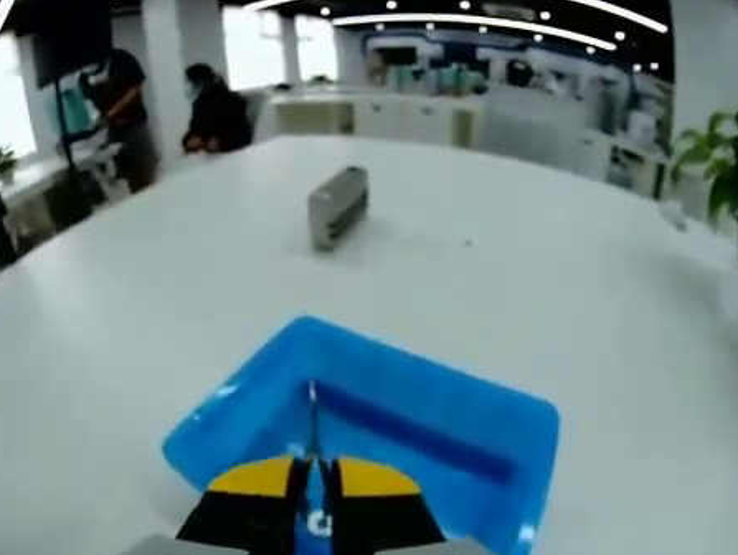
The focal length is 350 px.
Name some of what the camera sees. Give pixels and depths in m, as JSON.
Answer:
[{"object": "blue open container", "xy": [439, 418], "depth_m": 0.194}, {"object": "grey metal block", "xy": [337, 205], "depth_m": 0.382}]

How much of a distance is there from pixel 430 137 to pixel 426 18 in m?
3.740

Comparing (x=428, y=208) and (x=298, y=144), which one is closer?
(x=428, y=208)

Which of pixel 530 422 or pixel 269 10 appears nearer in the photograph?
pixel 530 422

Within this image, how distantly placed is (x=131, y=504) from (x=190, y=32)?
3.677 m

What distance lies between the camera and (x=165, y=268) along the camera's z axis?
369 millimetres

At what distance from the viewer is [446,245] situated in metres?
0.420

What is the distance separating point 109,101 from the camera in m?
1.457

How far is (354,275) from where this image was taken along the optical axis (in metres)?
0.361

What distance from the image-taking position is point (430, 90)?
440.3 cm

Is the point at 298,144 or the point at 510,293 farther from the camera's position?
the point at 298,144

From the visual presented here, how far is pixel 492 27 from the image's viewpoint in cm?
401.1

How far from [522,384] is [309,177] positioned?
54.0 centimetres

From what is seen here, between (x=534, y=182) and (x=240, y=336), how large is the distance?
0.655 metres

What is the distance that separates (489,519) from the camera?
154 mm

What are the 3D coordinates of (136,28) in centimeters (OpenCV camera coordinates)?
(-247.6, -290.5, 255.1)

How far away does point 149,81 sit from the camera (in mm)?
2616

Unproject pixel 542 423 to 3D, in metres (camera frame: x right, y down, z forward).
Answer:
(0.096, 0.076, 0.160)
